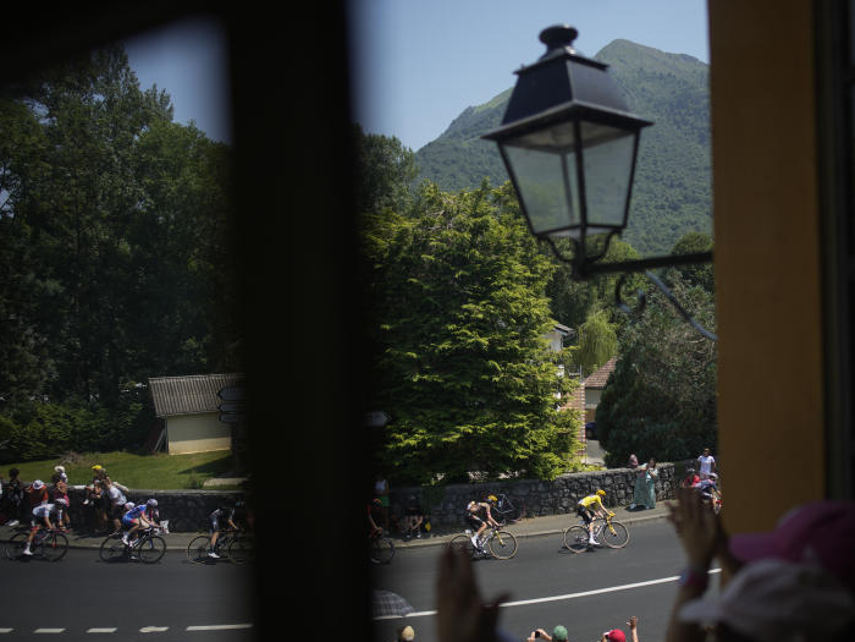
[request] In the actual world, the street lamp at column 577, row 159 is how far from the pink cap at column 827, row 544?
[reply] 1.29 m
[request] Given the baseball cap at column 782, row 608 and the street lamp at column 577, row 159, return the one farther from the camera.
[reply] The street lamp
[request] Depth of the pink cap at column 827, row 544 from the viewer?
[reply] 1.62 m
